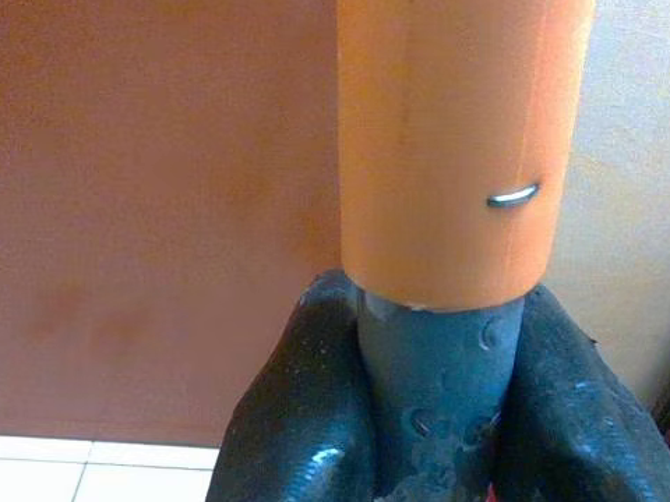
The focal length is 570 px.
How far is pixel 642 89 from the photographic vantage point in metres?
0.568

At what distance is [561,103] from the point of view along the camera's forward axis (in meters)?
0.056

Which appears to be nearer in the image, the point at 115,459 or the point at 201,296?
the point at 201,296

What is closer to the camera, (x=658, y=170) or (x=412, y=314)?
(x=412, y=314)

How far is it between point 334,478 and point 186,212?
0.605 m

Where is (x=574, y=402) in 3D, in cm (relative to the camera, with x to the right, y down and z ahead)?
(2.7, 1.7, 6.1)

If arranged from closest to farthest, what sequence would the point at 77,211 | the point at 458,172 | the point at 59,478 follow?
the point at 458,172, the point at 77,211, the point at 59,478

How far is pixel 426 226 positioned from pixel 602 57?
58.0 cm

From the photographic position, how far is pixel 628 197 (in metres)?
0.659

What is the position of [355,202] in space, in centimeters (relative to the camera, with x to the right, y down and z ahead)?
(0.2, -0.5, 6.1)

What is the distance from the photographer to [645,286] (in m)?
0.768

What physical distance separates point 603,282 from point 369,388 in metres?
0.775

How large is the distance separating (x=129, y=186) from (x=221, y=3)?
8.64 inches

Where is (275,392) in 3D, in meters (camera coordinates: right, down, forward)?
(-0.007, 0.016, 0.065)

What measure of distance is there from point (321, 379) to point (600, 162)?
0.645 meters

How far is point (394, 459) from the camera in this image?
0.073 m

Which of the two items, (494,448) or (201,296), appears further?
(201,296)

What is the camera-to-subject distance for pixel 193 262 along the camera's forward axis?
2.255 ft

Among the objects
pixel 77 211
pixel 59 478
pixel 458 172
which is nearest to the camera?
pixel 458 172

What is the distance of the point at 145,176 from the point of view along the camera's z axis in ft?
1.982

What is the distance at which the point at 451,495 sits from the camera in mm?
76

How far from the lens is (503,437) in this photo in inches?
2.87

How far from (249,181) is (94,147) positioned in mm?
154
